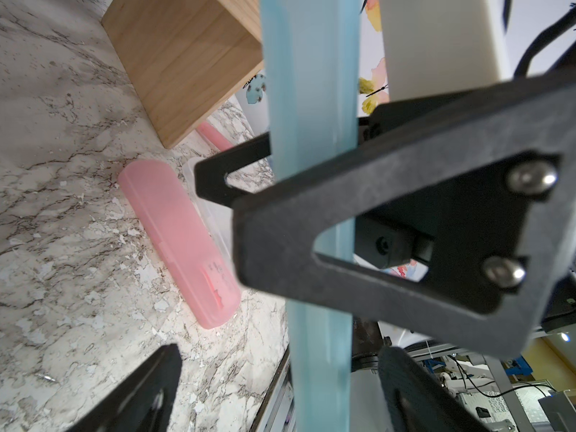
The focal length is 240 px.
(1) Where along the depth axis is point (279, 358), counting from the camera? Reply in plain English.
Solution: About 39.2 cm.
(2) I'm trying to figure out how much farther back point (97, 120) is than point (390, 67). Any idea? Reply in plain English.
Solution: Around 17.0 cm, I think.
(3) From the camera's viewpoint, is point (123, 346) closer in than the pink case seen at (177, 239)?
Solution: yes
